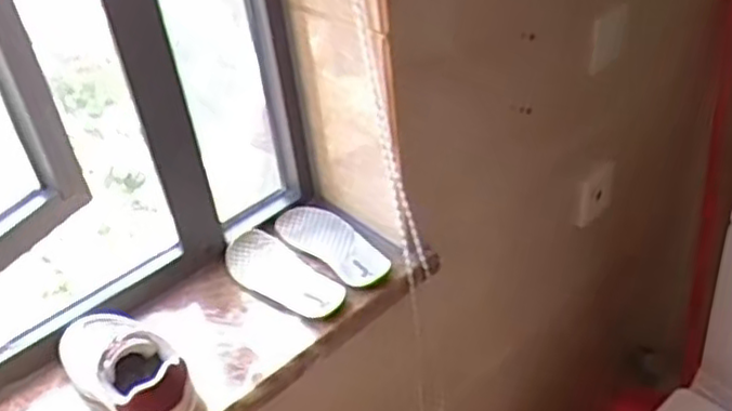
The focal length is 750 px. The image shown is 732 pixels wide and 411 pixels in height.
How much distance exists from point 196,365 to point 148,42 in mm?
363

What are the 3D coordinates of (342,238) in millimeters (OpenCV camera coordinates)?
(-28, 40, 906)

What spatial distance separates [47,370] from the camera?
0.769 metres

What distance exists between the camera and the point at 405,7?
3.464 ft

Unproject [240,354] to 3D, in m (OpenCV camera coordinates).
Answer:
(-0.131, 0.156, 0.781)

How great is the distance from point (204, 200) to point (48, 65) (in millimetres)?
240

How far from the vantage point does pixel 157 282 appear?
2.913ft

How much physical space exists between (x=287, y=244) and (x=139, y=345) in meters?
0.251

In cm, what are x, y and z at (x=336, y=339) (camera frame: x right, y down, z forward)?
(-3.2, 14.2, 79.1)

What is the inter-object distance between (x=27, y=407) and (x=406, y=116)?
31.54 inches

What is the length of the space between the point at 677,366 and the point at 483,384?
0.405 metres

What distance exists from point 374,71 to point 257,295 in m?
0.288

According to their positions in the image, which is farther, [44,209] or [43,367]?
[44,209]

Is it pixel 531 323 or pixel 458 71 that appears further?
pixel 531 323

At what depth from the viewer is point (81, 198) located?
93.9 centimetres

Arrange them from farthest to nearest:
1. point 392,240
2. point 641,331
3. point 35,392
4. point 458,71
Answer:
point 641,331 → point 458,71 → point 392,240 → point 35,392

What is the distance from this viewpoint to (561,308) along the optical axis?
1.604m

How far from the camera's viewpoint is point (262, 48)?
0.878 meters

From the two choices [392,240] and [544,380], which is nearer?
[392,240]

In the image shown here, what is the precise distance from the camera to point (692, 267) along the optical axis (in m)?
1.685

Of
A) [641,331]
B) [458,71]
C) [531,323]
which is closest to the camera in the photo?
[458,71]

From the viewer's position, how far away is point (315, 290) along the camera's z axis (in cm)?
82.6

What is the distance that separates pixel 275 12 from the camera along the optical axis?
0.840 m
